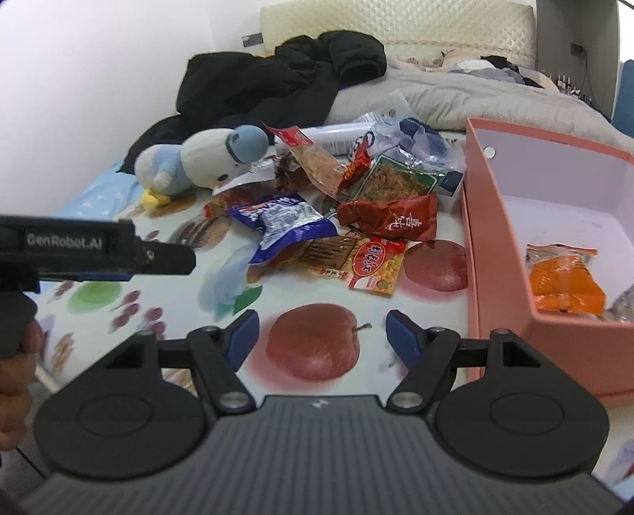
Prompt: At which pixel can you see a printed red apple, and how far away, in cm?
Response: x=313, y=341, 24.8 cm

